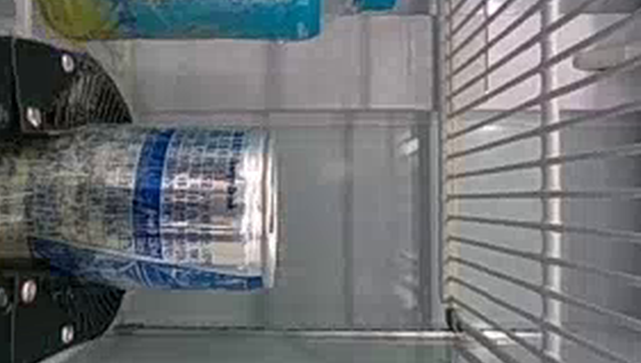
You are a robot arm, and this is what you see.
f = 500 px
Q1. Estimate the real-world distance between the spot at x=630, y=222 and the spot at x=33, y=99. Round it. Tell me briefly.
A1. Straight line: 19 inches.

Q2. Depth estimate for the spot at x=247, y=211, please. Round it. Tell me briefly.
A2. Maybe 6 inches.

Q3. Who is nearer to the camera, the spot at x=493, y=227 or the spot at x=167, y=211? Answer in a sentence.
A3. It looks like the spot at x=167, y=211 is nearer.

Q4. How much distance separates the camera from the spot at x=630, y=222? Round it. Answer in a sentence.
A4. I'd estimate 18 inches.

